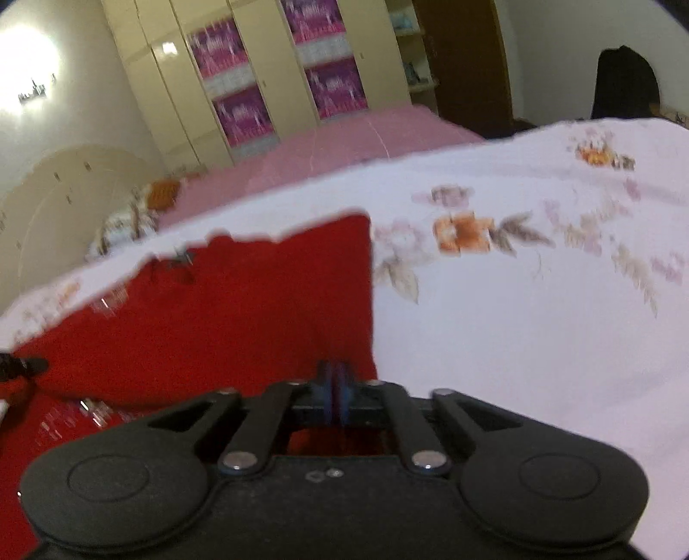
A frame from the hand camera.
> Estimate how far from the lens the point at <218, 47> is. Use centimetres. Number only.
174
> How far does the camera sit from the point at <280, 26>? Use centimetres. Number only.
169
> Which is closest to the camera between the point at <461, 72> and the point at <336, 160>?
point at <336, 160>
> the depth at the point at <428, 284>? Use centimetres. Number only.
21
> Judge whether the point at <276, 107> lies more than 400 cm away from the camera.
No
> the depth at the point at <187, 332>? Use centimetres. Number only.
19
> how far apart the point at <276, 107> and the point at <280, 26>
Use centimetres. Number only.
68
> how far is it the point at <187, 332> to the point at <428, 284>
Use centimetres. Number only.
16
